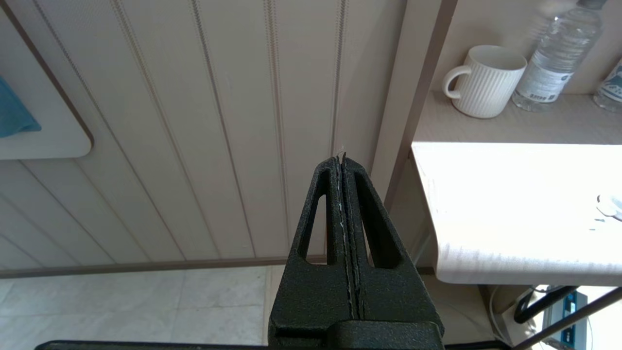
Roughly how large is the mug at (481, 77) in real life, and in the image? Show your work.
True size ≈ 12.7 cm
Opposite edges: (463, 113), (499, 46)
Apparent size = sqrt((499 - 463)^2 + (113 - 46)^2) = 76 px
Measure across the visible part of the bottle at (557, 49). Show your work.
True size ≈ 7.2 cm
Opposite edges: (541, 39), (579, 64)
Apparent size = sqrt((579 - 541)^2 + (64 - 39)^2) = 45 px
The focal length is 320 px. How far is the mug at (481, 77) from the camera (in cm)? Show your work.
Depth = focal length * true size / apparent size = 320 * 12.7 / 76 = 53.5 cm
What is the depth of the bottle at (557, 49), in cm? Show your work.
Depth = focal length * true size / apparent size = 320 * 7.2 / 45 = 51.2 cm
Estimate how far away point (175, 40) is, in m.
0.56
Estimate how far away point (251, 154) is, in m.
0.78
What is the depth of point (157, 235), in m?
1.02
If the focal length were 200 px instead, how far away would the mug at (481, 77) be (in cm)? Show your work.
Depth = focal length * true size / apparent size = 200 * 12.7 / 76 = 33.4 cm
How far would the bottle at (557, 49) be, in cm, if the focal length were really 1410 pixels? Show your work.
Depth = focal length * true size / apparent size = 1410 * 7.2 / 45 = 225.6 cm
